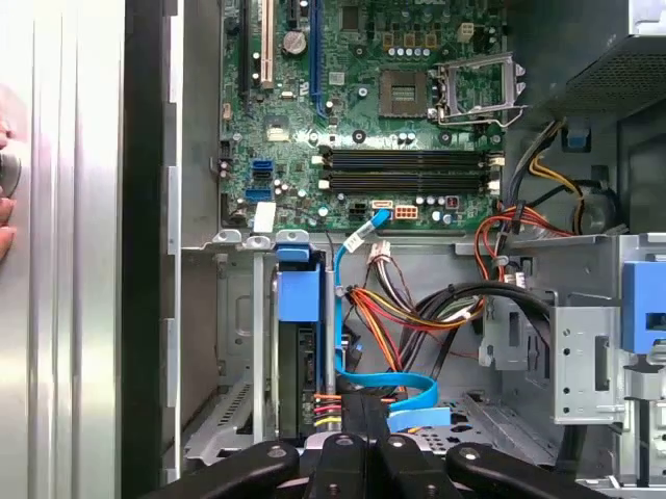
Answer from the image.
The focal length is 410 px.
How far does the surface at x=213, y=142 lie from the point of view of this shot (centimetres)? Approximately 34.6cm
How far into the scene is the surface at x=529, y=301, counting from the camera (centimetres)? Approximately 27.1cm
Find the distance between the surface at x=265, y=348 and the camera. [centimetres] Approximately 22.4cm
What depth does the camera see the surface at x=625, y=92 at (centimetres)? Approximately 28.6cm
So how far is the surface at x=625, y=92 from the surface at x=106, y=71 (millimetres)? Approximately 426mm
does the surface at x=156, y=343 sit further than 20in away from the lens Nope
